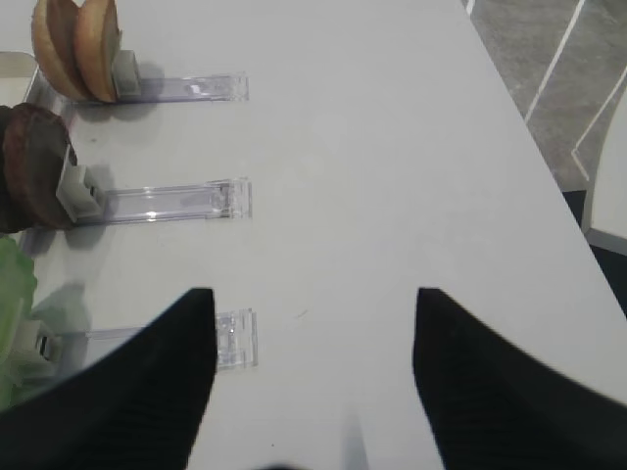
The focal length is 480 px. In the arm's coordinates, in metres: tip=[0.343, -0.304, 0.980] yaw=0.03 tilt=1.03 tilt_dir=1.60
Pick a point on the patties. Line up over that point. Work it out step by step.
Patties: at (34, 176)
Where the gripper would land: below the picture
Gap right in the picture ~ -0.188 m
Gap up in the picture ~ 0.167 m
Picture right, in the arm's axes = (cos(yaw), sin(yaw)) = (cos(0.03), sin(0.03)) = (1.000, 0.030)
Picture up, in the arm's axes = (-sin(yaw), cos(yaw)) = (-0.030, 1.000)
Move = gap right * picture right + gap up * picture up = -0.188 * (1.000, 0.030) + 0.167 * (-0.030, 1.000) = (-0.193, 0.161) m
Target = tip + move = (0.343, -0.304) + (-0.193, 0.161) = (0.150, -0.143) m
Distance to move = sqrt((-0.193)**2 + 0.161**2) = 0.251 m
Already lined up (within 0.02 m)? 0.251 >= 0.02, so no
